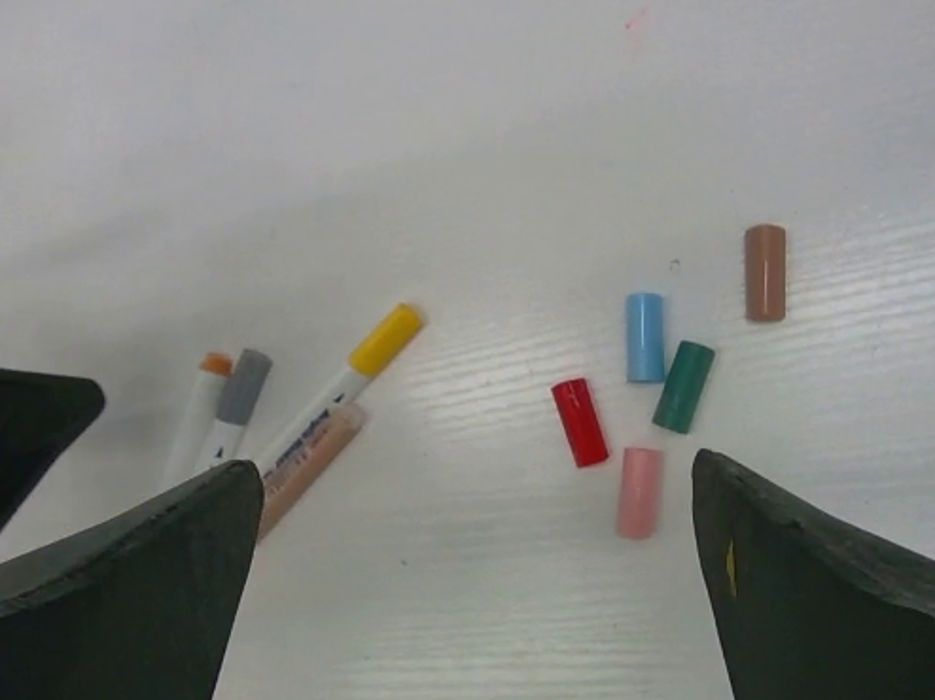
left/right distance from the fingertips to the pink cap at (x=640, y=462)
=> 5.4 cm right.
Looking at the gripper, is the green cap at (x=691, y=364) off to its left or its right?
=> Right.
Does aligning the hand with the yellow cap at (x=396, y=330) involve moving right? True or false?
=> False.
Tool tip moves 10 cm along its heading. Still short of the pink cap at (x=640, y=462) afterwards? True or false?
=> False.
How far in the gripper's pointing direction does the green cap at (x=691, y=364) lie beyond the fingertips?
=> ~8.3 cm.
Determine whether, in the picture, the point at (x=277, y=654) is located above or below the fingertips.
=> Below.
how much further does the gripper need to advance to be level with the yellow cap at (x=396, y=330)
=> ~11.5 cm.
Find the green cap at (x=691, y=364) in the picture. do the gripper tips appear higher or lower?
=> Lower.
